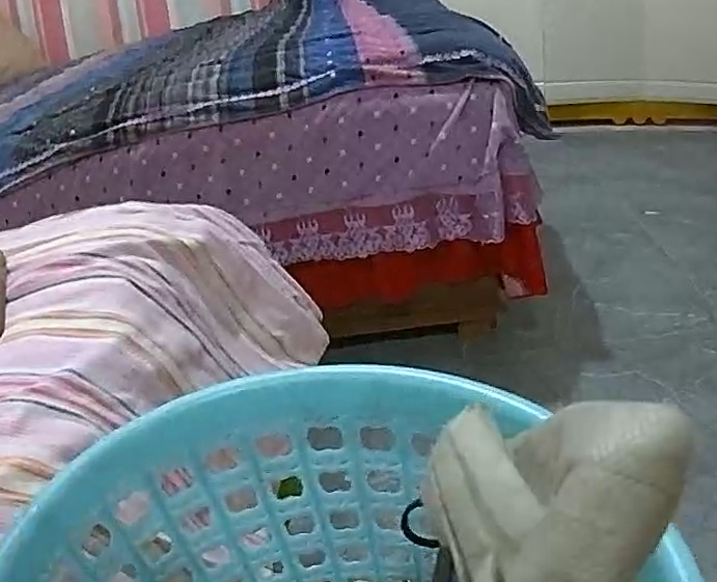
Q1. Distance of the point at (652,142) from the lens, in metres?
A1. 2.048 metres

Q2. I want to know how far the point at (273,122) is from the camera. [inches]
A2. 35.8 inches

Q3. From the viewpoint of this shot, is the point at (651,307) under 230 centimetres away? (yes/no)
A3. yes

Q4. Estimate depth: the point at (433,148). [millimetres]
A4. 905 millimetres

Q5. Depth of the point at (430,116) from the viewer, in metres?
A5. 0.889 metres

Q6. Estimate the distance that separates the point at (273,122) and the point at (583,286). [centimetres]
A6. 71.6 centimetres

